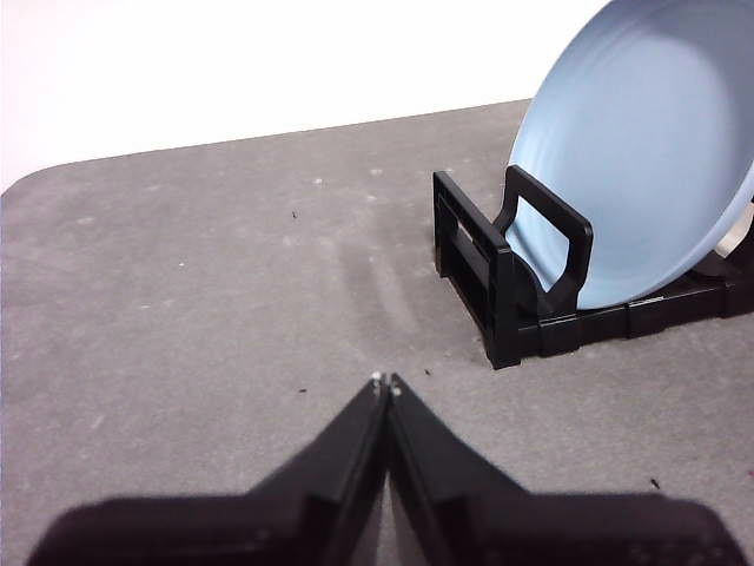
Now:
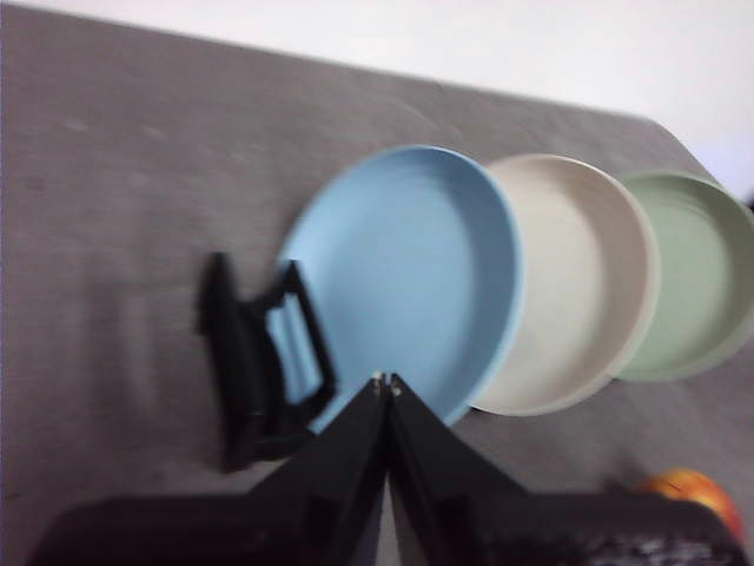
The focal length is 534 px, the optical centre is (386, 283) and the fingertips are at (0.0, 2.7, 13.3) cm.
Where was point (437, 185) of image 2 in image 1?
[648, 31]
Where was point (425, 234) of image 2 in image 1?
[651, 80]
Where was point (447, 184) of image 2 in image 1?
[659, 23]
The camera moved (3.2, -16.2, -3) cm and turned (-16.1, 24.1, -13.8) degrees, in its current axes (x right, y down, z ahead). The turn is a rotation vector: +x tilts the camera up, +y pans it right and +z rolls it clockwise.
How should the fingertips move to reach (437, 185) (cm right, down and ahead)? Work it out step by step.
Match in image 1: (648, 31)
Lens distortion: small
With the camera's turn undone = (648, 31) rotated by (16.1, -24.1, 13.8) degrees = (496, -82)
Parallax in y = -82 - 185 = -267 px
Pixels from centre = -82 - 283 = -365 px
Depth = (focal length · move down - pixels from centre · move ahead) / parallax = (534 · (-16.2) - (-365) · (-3)) / (-267) = (-8650.8 - 1095) / (-267) = -9745.8 / (-267) = 36.5 cm
Right of the camera = (x - centre x) · depth / focal length = (437 - 386) · 36.5 / 534 = 3.5 cm
Down from the camera = (y - centre y) · depth / focal length = (185 - 283) · 36.5 / 534 = -6.7 cm
Offset = (right, down, depth) - fingertips = (3.5, -6.7, 36.5) - (0.0, 2.7, 13.3) = (3.5, -9.4, 23.2) cm
If I closed now, would that point be between the fingertips? no
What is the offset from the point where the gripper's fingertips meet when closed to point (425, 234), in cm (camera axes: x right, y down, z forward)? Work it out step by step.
Match in image 1: (651, 80)
Lens distortion: small
With the camera's turn undone = (651, 80) rotated by (16.1, -24.1, 13.8) degrees = (483, -28)
Parallax in y = -28 - 234 = -262 px
Pixels from centre = -28 - 283 = -311 px
Depth = (focal length · move down - pixels from centre · move ahead) / parallax = (534 · (-16.2) - (-311) · (-3)) / (-262) = (-8650.8 - 933) / (-262) = -9583.8 / (-262) = 36.6 cm
Right of the camera = (x - centre x) · depth / focal length = (425 - 386) · 36.6 / 534 = 2.7 cm
Down from the camera = (y - centre y) · depth / focal length = (234 - 283) · 36.6 / 534 = -3.4 cm
Offset = (right, down, depth) - fingertips = (2.7, -3.4, 36.6) - (0.0, 2.7, 13.3) = (2.7, -6.1, 23.3) cm
If I closed now, would that point be between the fingertips? no
